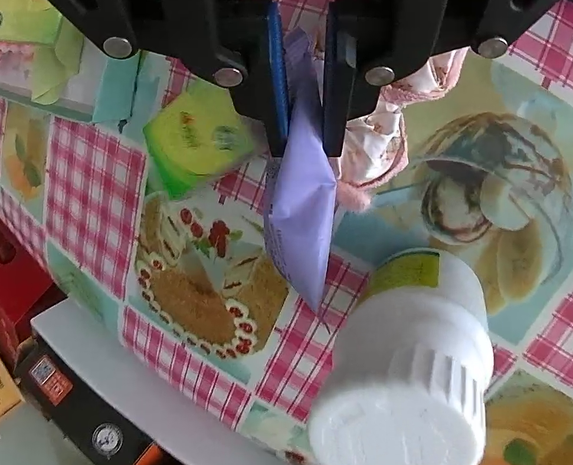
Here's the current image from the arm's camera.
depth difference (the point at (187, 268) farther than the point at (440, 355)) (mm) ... 143
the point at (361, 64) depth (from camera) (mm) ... 77
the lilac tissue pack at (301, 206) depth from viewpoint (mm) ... 120
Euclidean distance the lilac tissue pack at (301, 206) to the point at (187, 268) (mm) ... 130
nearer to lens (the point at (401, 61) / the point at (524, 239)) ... point at (401, 61)
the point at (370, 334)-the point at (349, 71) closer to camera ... point at (349, 71)
